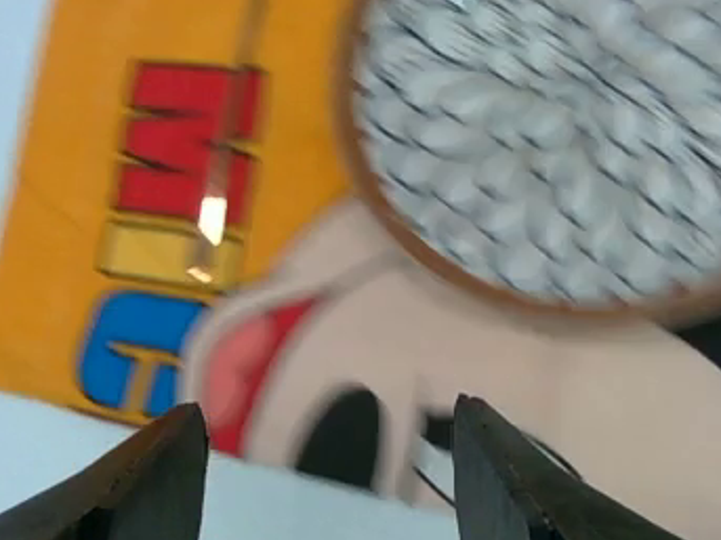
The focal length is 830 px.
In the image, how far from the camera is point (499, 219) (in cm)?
32.9

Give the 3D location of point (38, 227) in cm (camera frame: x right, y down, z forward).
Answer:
(-16.0, -2.1, 41.2)

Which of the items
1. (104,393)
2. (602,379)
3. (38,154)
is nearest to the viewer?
(602,379)

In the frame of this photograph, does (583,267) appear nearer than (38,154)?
Yes

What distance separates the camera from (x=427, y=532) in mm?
322

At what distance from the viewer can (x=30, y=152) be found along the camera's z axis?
0.42m

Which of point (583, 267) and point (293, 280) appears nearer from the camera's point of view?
point (583, 267)

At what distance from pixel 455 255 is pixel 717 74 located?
117 millimetres

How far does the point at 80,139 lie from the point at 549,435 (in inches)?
10.42

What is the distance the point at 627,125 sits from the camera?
318 mm

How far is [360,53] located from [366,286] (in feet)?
0.31

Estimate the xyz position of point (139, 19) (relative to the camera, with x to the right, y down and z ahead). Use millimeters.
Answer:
(-108, -122, 412)

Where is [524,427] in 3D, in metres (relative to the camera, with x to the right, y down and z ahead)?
(0.063, 0.061, 0.316)

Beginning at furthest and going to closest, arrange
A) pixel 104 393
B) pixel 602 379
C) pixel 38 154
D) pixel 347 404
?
pixel 38 154 > pixel 104 393 > pixel 347 404 > pixel 602 379

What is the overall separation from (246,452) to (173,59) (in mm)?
189

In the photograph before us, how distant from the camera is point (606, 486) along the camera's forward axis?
0.991 ft

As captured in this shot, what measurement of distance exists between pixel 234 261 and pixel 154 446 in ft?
0.85

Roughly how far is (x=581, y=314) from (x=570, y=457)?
5.4cm

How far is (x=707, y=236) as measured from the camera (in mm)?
296

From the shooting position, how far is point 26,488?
390 millimetres

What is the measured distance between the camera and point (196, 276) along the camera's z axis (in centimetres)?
37.7

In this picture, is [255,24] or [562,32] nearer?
[562,32]

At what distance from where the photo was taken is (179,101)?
1.298 feet
